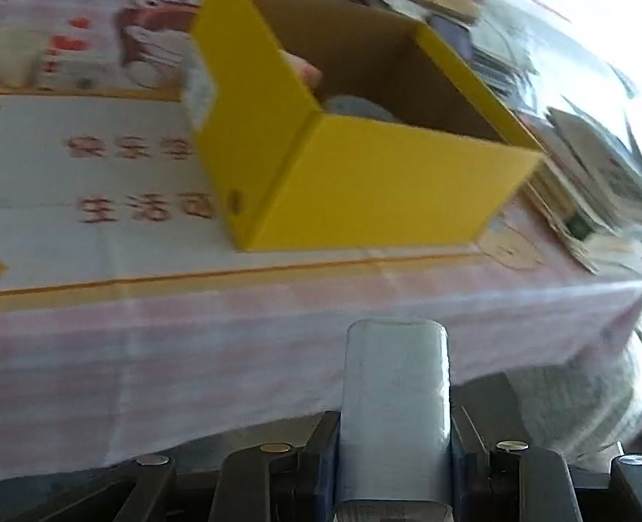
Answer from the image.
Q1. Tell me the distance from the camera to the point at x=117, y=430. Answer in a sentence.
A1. The z-distance from the camera to the point at x=117, y=430 is 37.7 centimeters.

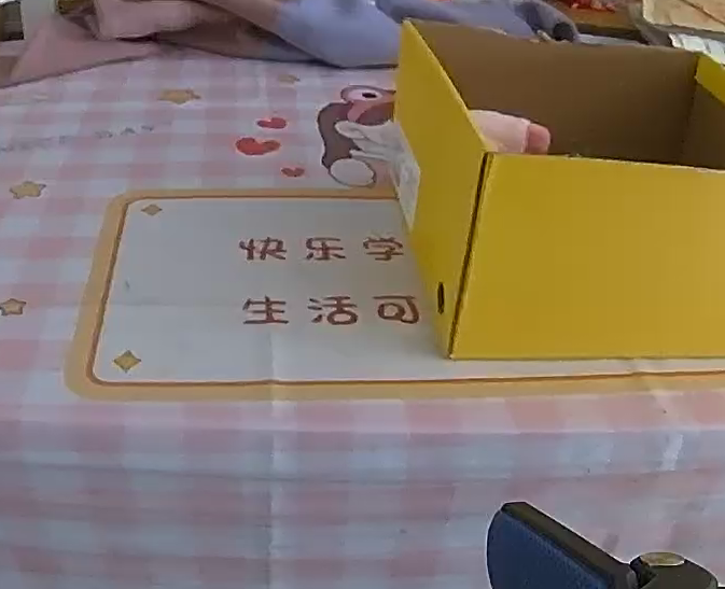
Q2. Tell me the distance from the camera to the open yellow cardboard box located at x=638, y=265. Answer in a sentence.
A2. The z-distance from the camera to the open yellow cardboard box located at x=638, y=265 is 39.2 centimeters.

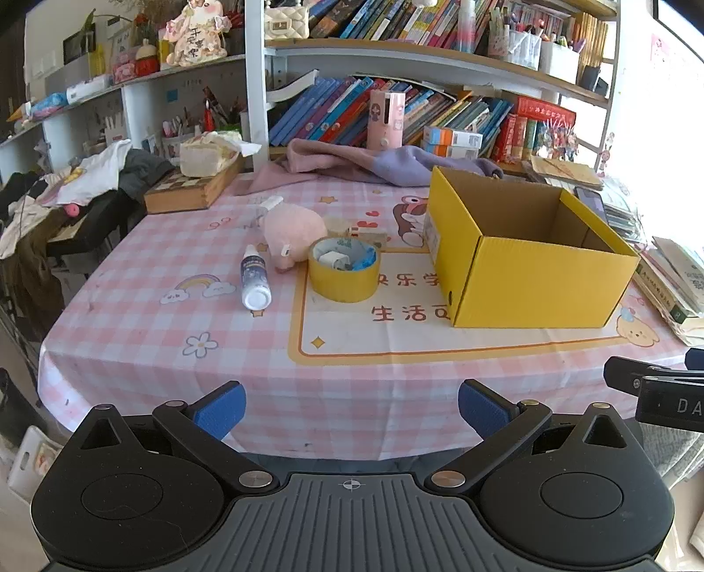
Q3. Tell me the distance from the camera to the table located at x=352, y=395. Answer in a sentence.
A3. The z-distance from the camera to the table located at x=352, y=395 is 31.0 centimeters.

